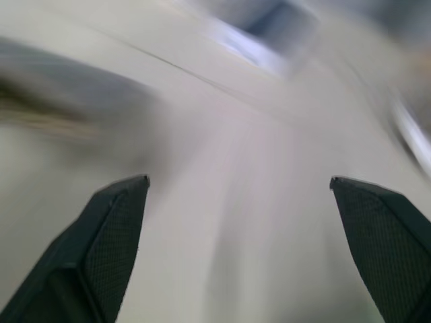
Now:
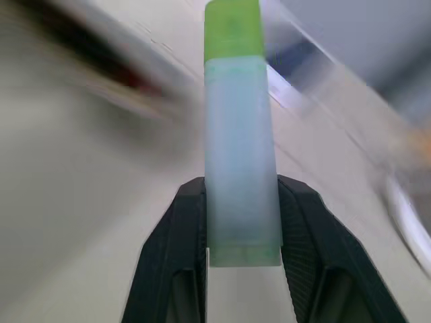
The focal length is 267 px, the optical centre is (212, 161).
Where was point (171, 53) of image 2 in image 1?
[123, 40]
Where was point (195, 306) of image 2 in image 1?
on the gripper
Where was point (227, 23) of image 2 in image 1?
out of view
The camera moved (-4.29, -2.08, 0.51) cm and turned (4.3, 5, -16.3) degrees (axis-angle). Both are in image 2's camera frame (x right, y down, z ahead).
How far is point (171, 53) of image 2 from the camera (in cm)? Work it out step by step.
Same point in image 1: (123, 40)
Lens distortion: small
Corrected for the turn = (123, 40) rotated by (-4.3, -5, 16.3) degrees = (135, 37)
Shift in x = 135 - 171 = -36 px
Pixels from centre = 135 - 212 = -77 px
Depth = (focal length * move right - pixels from centre * move ahead) / shift = (267 * (-4.29) - (-77) * 0.51) / (-36) = (-1145.43 - (-39.27)) / (-36) = -1106.16 / (-36) = 30.7 cm
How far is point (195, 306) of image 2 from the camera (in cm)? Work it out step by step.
Same point in image 1: it moves with the camera, so can't triangulate
Estimated depth: about 6.3 cm
